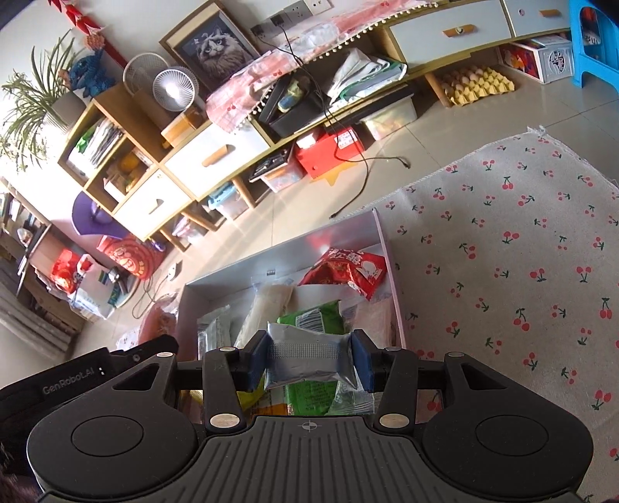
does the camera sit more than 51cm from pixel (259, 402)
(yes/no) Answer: No.
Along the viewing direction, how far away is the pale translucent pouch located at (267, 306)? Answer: 26.4cm.
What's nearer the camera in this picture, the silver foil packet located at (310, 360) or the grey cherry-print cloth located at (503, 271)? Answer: The silver foil packet.
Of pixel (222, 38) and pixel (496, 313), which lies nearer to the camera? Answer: Pixel (496, 313).
